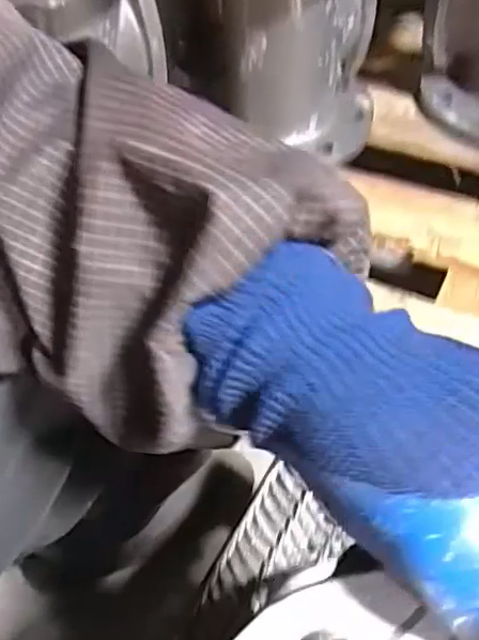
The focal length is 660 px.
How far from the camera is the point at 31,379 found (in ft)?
0.82

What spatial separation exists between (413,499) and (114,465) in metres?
0.18

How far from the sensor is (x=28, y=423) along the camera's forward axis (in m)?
0.27

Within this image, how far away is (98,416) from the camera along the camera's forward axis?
0.703 feet

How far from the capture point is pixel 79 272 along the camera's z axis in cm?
18.4

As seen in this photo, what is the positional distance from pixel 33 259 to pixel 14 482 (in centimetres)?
12.2

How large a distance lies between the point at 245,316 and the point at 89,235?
49 mm

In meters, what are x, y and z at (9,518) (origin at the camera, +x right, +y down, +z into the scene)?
(-0.105, 0.091, 0.287)

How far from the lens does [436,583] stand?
0.13 metres

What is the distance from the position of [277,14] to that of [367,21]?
0.16 meters

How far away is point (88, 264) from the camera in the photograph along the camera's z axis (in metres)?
0.18

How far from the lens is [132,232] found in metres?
0.18

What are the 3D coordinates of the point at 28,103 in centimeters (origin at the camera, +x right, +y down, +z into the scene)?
(-6.6, -6.6, 21.3)

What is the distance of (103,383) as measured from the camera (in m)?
0.21

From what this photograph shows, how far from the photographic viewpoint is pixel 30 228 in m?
0.20

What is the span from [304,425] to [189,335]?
0.04m

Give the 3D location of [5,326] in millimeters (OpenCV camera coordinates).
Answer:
(-84, 4, 234)
